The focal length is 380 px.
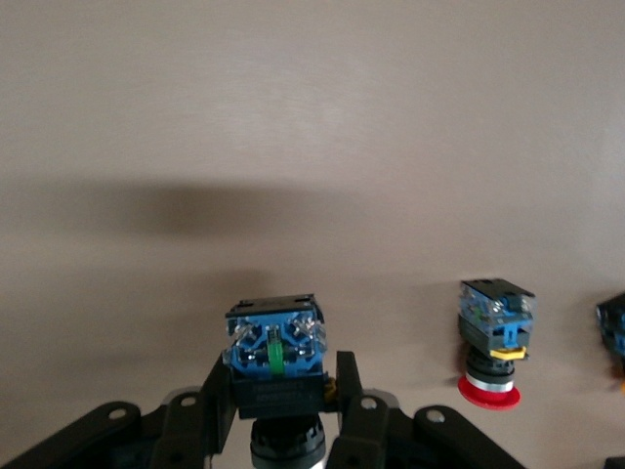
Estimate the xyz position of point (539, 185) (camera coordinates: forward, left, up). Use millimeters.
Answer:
(246, -148, 33)

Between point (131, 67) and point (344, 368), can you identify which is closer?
point (344, 368)

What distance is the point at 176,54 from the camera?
0.195 metres

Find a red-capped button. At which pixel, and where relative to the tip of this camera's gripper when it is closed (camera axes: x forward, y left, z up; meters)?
(496, 340), offset (0.063, -0.121, -0.003)

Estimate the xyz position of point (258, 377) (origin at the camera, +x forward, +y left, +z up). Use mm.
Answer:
(139, 21, -52)

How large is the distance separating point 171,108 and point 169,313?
11.6 centimetres

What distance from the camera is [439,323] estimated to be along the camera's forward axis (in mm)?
255

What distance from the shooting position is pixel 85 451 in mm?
95

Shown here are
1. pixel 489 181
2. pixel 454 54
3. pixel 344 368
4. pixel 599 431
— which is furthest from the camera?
pixel 599 431

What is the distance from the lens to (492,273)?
254 millimetres

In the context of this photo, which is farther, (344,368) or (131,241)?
(131,241)

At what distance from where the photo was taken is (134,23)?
189 mm

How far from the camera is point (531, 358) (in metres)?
0.275

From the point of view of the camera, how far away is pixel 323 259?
232 millimetres

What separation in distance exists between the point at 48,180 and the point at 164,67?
85 millimetres

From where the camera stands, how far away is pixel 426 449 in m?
0.102

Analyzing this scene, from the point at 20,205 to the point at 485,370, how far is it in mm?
287

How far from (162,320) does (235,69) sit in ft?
0.489
